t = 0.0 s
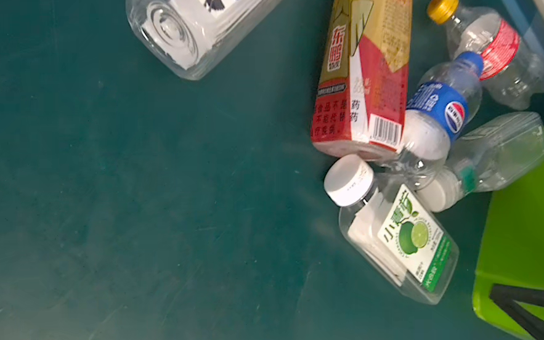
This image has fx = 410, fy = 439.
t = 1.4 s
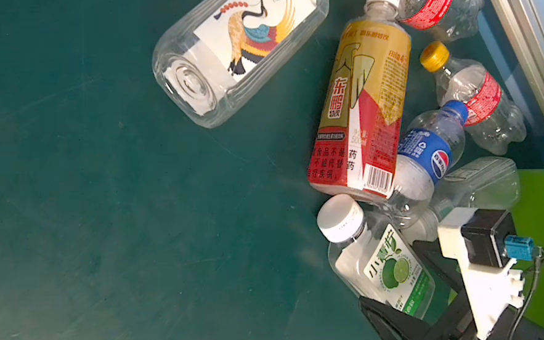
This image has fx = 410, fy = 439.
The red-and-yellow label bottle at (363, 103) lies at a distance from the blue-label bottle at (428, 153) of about 4 inches.
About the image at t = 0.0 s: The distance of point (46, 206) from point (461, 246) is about 16 inches.
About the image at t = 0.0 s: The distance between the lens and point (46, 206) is 10 inches.
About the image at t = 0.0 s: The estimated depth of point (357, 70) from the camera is 12 inches.
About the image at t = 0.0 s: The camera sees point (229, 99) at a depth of 12 inches.
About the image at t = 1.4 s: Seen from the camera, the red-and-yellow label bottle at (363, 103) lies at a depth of 13 inches.
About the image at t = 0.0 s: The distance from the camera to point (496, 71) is 16 inches.
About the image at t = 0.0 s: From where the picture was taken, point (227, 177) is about 12 inches away.
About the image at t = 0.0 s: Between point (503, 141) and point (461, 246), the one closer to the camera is point (503, 141).
